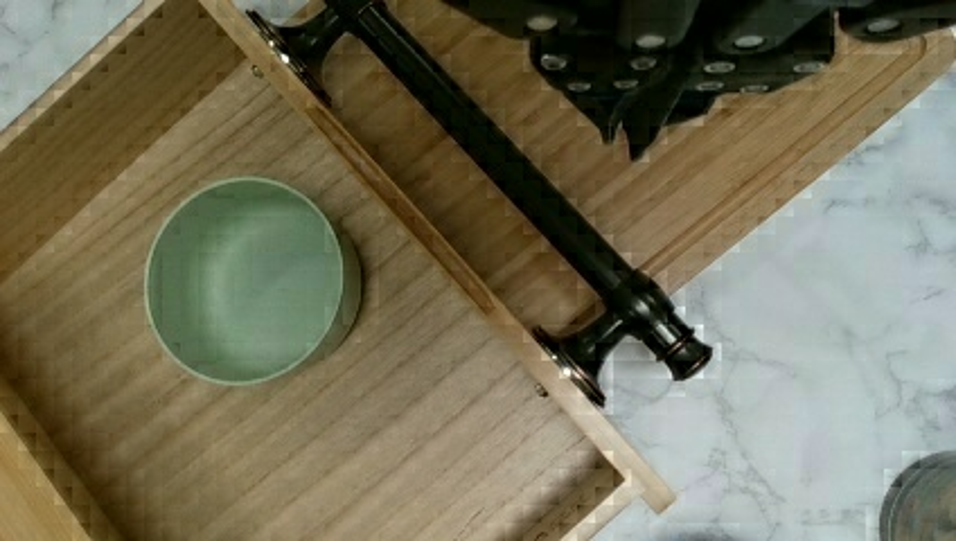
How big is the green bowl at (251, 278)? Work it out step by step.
Physical size: about 11.4 cm
Edge pixels: (149, 321), (344, 236)
Size in pixels = sqrt((344 - 149)^2 + (321 - 236)^2) = 213 px
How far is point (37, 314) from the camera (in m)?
0.444
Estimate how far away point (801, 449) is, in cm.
41.8
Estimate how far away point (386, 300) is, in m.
0.422
